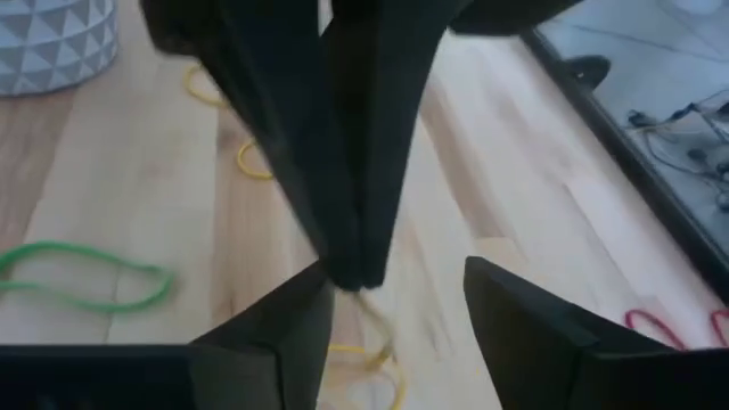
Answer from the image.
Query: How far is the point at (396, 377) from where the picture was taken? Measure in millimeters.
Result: It's 197mm away.
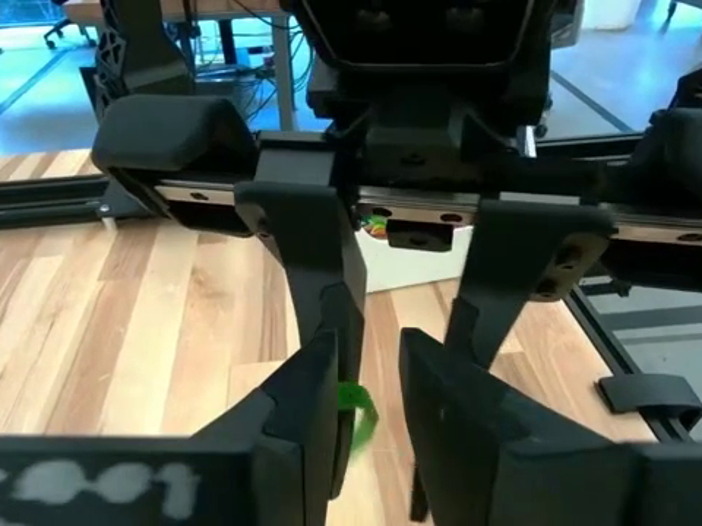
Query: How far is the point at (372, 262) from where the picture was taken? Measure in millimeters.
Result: It's 437mm away.
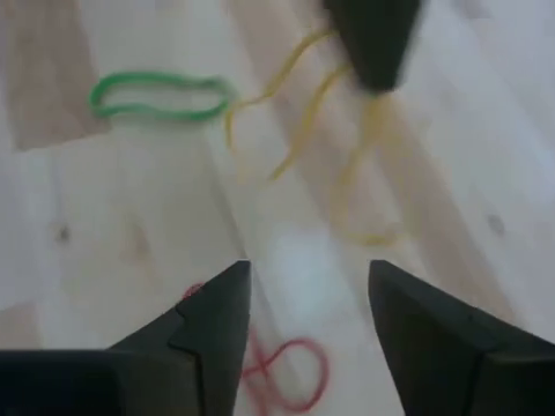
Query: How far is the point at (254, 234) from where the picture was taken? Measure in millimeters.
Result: It's 192mm away.
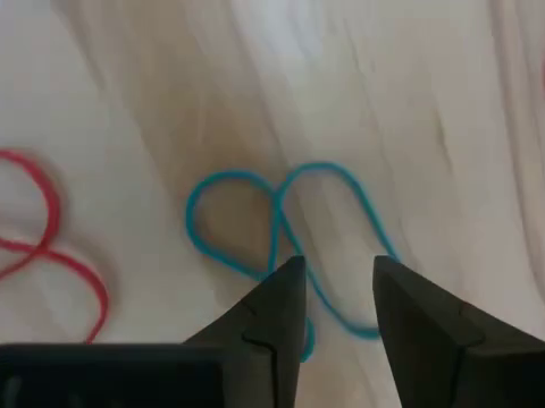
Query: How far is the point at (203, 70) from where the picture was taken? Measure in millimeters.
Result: It's 104mm away.
